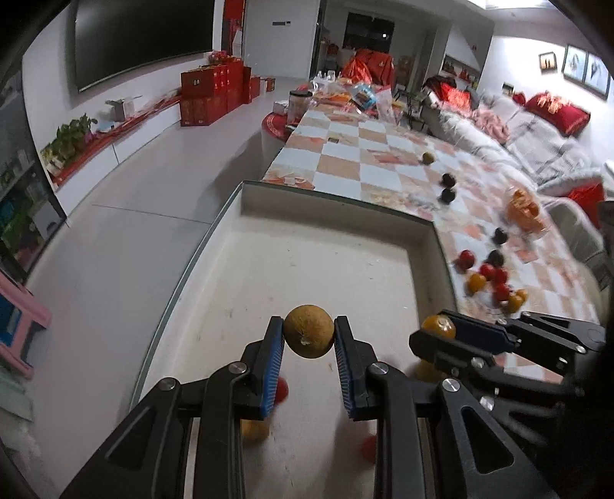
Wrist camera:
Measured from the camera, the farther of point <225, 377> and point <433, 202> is point <433, 202>.
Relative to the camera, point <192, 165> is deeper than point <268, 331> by 1169 mm.
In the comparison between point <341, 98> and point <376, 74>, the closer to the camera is point <341, 98>.
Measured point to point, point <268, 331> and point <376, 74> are 2801 mm apart.
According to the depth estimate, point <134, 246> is 856 mm from the camera.
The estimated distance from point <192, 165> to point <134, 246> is 682 mm.
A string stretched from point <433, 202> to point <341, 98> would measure 791 mm.
